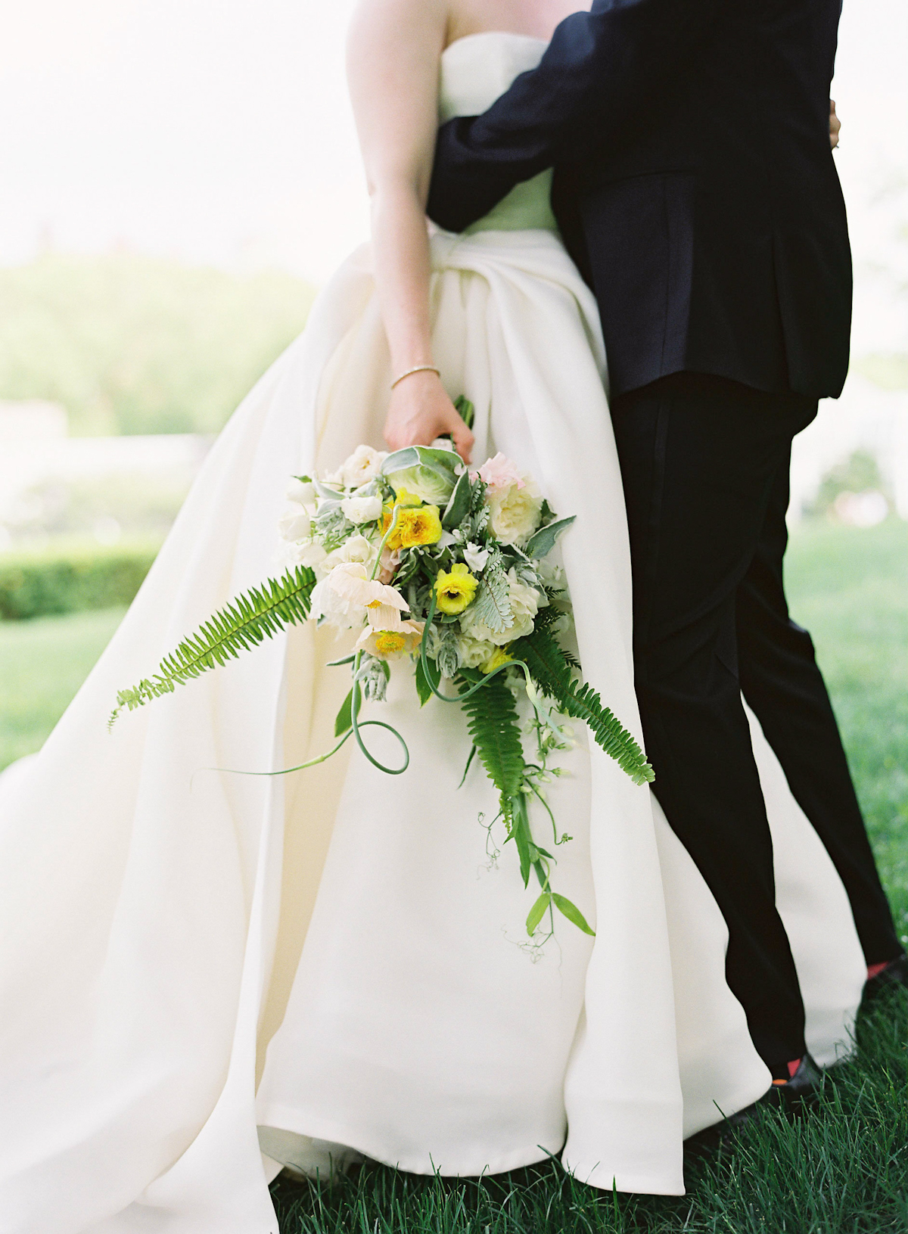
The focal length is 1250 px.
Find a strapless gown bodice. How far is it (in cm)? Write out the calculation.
Position in the image: (475, 95)
Opposite edges: (475, 36), (524, 228)
Size in pixels = sqrt((524 - 475)^2 + (228 - 36)^2) = 198 px
Physical size: about 23.2 cm
Distance = focal length * physical size / size in pixels = 1250 * 23.2 / 198 = 146.5 cm
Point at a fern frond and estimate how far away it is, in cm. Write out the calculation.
Position in the image: (226, 635)
Opposite edges: (107, 723), (315, 578)
Size in pixels = sqrt((315 - 107)^2 + (723 - 578)^2) = 254 px
Physical size: about 26.6 cm
Distance = focal length * physical size / size in pixels = 1250 * 26.6 / 254 = 130.9 cm
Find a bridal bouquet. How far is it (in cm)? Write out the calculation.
Position in the image: (433, 615)
Opposite edges: (289, 492), (644, 781)
Size in pixels = sqrt((644 - 289)^2 + (781 - 492)^2) = 458 px
Physical size: about 47.2 cm
Distance = focal length * physical size / size in pixels = 1250 * 47.2 / 458 = 128.8 cm
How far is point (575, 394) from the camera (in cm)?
140.5
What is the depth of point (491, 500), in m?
1.30
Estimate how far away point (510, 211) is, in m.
1.52
